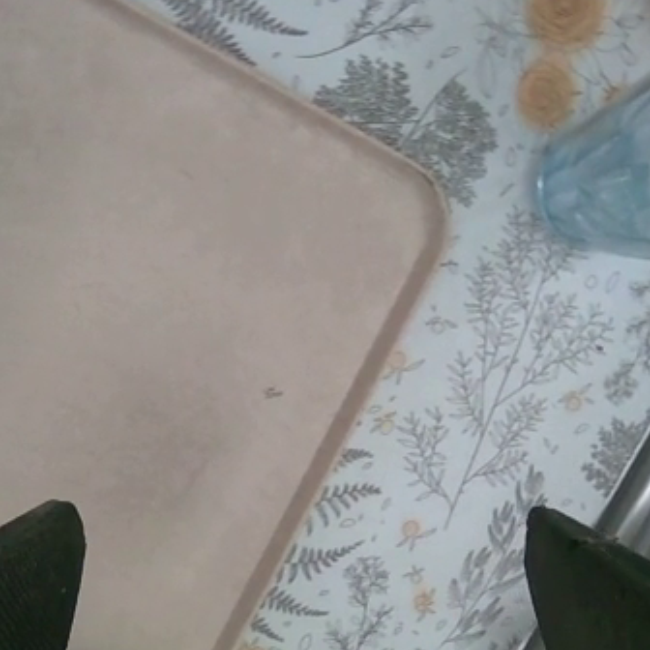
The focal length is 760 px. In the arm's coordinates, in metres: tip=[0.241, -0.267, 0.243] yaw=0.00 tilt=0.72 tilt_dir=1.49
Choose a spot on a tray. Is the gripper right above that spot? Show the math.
Tray: at (93, 269)
Spot straight below the gripper: (273, 393)
Error right in the picture: about -0.086 m
Error up in the picture: about 0.060 m
Picture right, in the arm's axes = (cos(yaw), sin(yaw)) = (cos(0.00), sin(0.00)) = (1.000, 0.000)
Picture up, in the arm's axes = (-sin(yaw), cos(yaw)) = (0.000, 1.000)
Move = error right * picture right + error up * picture up = -0.086 * (1.000, 0.000) + 0.060 * (0.000, 1.000) = (-0.086, 0.060) m
New position = tip + move = (0.241, -0.267) + (-0.086, 0.060) = (0.155, -0.207) m
Length of the move = sqrt((-0.086)^2 + 0.060^2) = 0.105 m
Lined up (within 0.02 m)? 0.105 >= 0.02, so no
